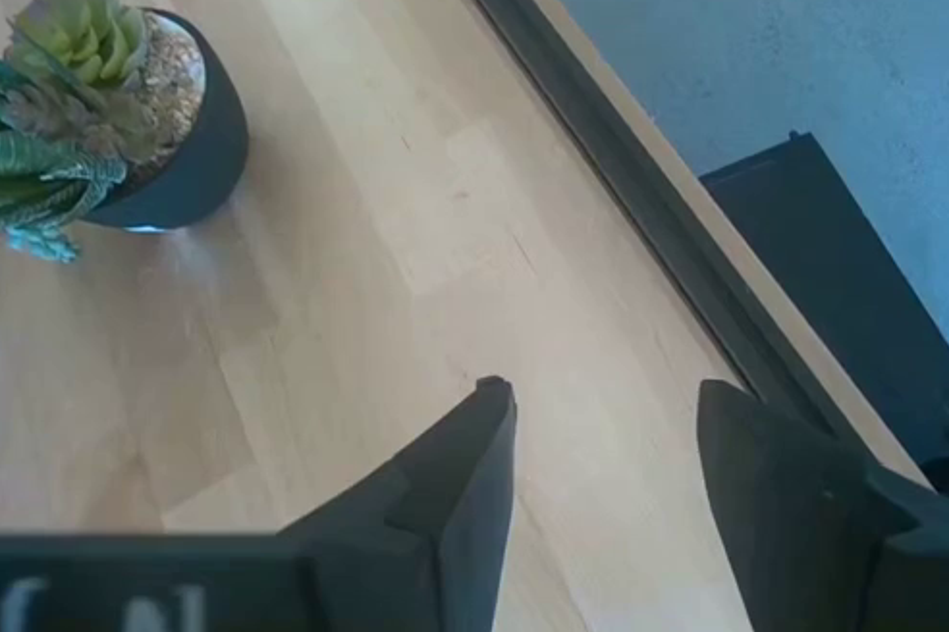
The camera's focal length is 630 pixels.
Input: If I'm looking through this camera, how far away is the potted plant at (85, 126) (cm)? Digits only.
Output: 23.1
Input: sideways + vertical offset from gripper axis to the potted plant at (85, 126)
(in cm)
Output: left by 17.8, up by 4.0
